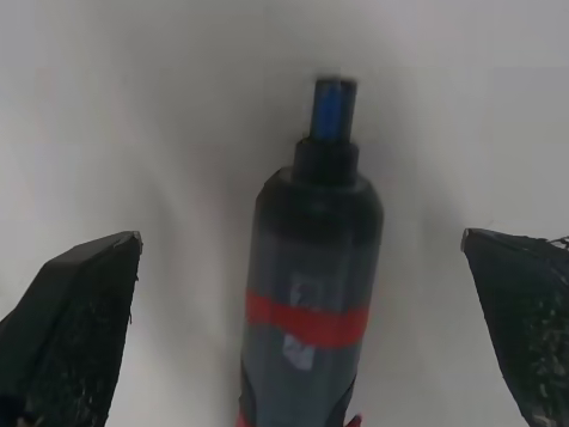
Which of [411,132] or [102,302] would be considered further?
[411,132]

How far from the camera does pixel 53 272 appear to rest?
72 mm

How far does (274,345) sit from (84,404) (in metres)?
0.055

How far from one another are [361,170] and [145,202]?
0.063 metres

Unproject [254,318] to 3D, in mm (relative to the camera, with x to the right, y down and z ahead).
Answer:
(-8, 26, 120)

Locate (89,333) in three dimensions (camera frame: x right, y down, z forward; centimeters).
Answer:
(-3.0, 1.8, 7.2)

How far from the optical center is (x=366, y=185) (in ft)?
0.372

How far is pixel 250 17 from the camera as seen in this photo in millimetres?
118

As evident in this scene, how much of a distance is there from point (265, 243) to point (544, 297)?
0.190 feet

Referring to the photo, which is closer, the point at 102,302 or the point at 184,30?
the point at 102,302

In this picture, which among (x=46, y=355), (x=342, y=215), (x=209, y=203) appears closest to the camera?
(x=46, y=355)

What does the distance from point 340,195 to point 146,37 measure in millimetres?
67

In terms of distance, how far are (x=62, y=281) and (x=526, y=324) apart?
0.242 ft

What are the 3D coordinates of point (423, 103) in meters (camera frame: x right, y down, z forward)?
(0.035, -0.028, 0.120)

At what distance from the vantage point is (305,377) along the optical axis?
11.8cm

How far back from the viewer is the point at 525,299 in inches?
3.13

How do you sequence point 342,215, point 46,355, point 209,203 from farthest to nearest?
1. point 209,203
2. point 342,215
3. point 46,355

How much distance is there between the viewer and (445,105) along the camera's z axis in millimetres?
120

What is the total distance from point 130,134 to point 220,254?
4.3cm

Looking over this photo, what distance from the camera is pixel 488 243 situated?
9.3 cm

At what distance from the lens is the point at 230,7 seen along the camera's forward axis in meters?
0.118

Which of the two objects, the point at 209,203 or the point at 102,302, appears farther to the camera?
the point at 209,203

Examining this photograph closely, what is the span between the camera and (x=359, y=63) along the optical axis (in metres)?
0.118
